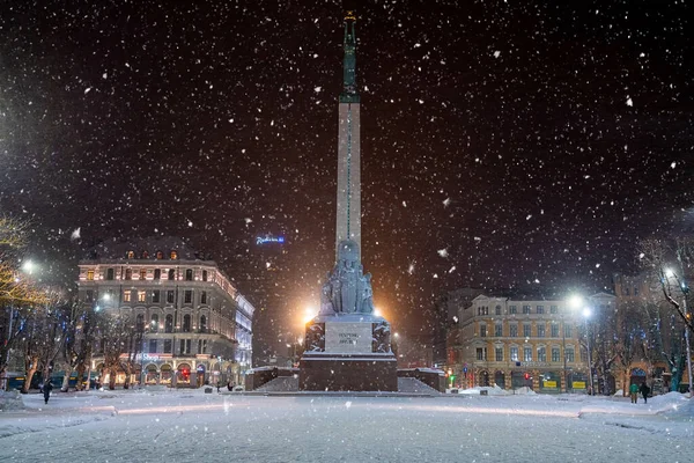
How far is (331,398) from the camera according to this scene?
36375mm

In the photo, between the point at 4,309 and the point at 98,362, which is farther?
the point at 98,362

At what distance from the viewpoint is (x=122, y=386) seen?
241 ft

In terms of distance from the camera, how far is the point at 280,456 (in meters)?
12.6

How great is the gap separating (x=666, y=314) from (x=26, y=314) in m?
62.2

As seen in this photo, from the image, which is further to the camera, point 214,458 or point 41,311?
point 41,311

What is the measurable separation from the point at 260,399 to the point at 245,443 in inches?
866

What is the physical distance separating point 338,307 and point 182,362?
38.6 m

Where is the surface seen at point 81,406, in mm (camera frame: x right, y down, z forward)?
(-12333, 8141, 30391)

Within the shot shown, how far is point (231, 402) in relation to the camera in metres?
34.7

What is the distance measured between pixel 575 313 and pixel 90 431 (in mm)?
67272

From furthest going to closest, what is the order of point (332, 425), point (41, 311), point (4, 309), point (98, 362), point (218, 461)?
1. point (98, 362)
2. point (41, 311)
3. point (4, 309)
4. point (332, 425)
5. point (218, 461)

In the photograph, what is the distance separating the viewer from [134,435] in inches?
649

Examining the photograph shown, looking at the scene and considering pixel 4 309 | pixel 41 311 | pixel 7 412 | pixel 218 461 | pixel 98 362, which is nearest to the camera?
pixel 218 461

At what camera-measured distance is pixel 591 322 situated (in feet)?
207

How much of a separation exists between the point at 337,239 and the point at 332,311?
227 inches

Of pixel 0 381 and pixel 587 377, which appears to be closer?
pixel 0 381

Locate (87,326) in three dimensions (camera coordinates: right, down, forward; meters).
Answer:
(-21.70, 7.97, 54.66)

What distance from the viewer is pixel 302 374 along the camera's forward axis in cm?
4153

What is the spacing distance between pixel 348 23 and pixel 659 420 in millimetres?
45775

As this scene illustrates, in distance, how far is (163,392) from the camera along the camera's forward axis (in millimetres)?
55312

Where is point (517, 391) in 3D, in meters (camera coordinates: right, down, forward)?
(16.09, 15.11, 61.69)

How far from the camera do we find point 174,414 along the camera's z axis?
25.0m
